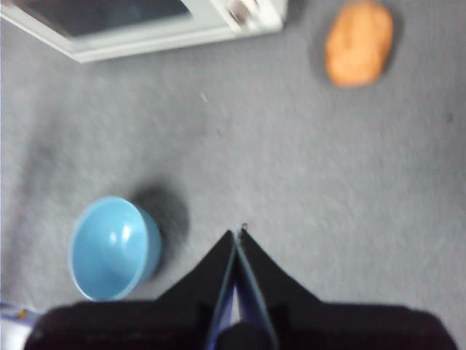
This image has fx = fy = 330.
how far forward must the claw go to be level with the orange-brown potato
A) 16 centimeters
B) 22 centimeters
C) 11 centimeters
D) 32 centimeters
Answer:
B
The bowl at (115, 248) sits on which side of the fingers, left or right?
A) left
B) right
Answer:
A
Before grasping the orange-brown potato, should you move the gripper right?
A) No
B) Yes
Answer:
B
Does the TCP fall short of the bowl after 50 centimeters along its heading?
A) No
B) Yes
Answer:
A
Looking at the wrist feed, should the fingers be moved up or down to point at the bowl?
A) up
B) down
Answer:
B
